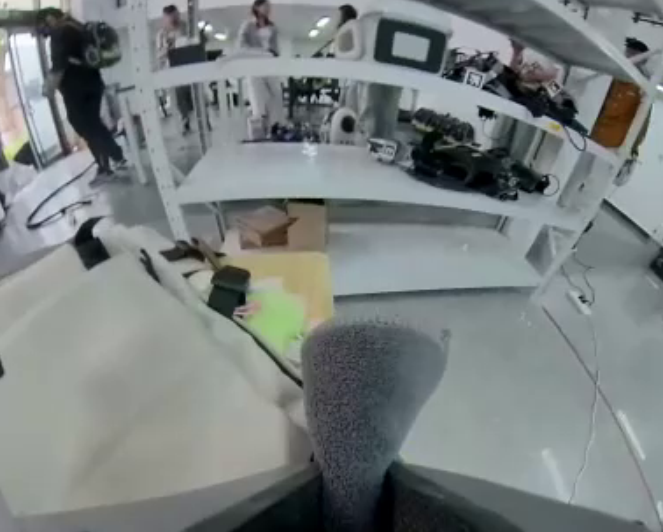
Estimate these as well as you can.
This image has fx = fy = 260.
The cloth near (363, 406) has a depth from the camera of 0.086 meters.
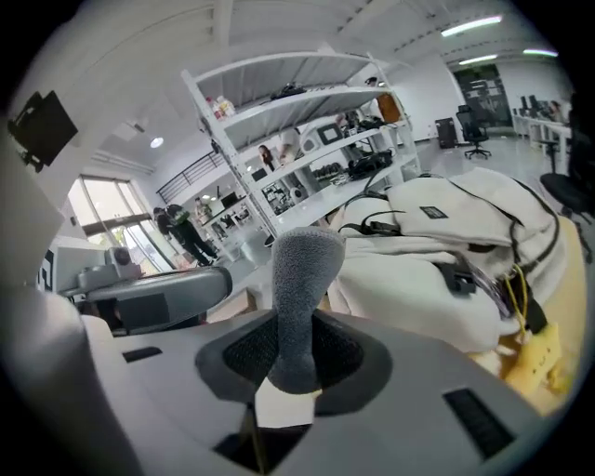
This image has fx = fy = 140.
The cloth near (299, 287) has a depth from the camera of 0.095 meters.
